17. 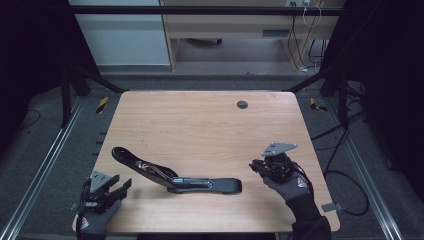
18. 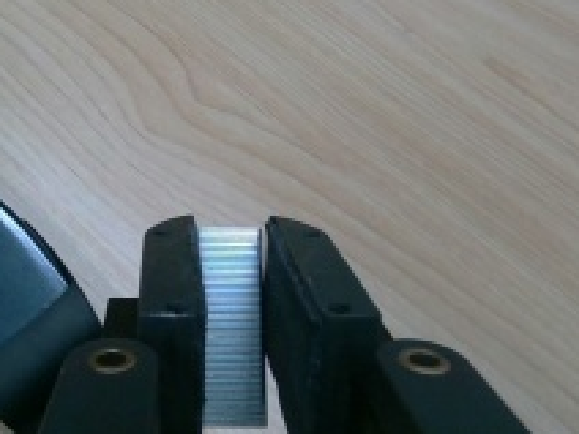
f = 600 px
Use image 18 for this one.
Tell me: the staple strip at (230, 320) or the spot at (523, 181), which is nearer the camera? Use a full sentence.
Between the spot at (523, 181) and the staple strip at (230, 320), the nearer to the camera turns out to be the staple strip at (230, 320).

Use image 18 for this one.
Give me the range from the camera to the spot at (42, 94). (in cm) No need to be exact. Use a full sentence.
The camera is separated from the spot at (42, 94) by 24 centimeters.

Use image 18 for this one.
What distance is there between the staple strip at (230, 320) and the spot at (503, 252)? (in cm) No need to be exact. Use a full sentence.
distance from the staple strip at (230, 320) to the spot at (503, 252) is roughly 16 centimeters

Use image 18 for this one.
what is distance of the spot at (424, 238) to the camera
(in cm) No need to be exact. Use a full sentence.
Along the camera's viewing axis, the spot at (424, 238) is 23 centimeters out.

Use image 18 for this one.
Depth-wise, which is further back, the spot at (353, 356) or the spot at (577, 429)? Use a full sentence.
Ranking the spot at (353, 356) and the spot at (577, 429) by depth, the farther comes out as the spot at (577, 429).

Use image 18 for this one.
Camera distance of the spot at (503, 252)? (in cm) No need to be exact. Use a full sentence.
Along the camera's viewing axis, the spot at (503, 252) is 23 centimeters out.

